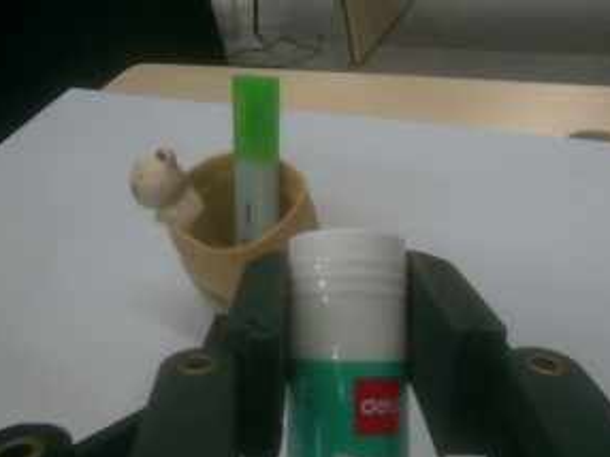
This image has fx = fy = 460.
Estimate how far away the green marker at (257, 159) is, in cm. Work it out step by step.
Actual size ≈ 1.9 cm
Opposite edges: (235, 160), (278, 159)
Size in pixels = √((278 − 235)² + (160 − 159)²) = 43 px
Distance from the camera = focal length × actual size / size in pixels = 460 × 1.9 / 43 = 20.3 cm
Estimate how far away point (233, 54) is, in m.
2.060
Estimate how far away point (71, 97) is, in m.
0.534
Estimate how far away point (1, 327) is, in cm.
31.2
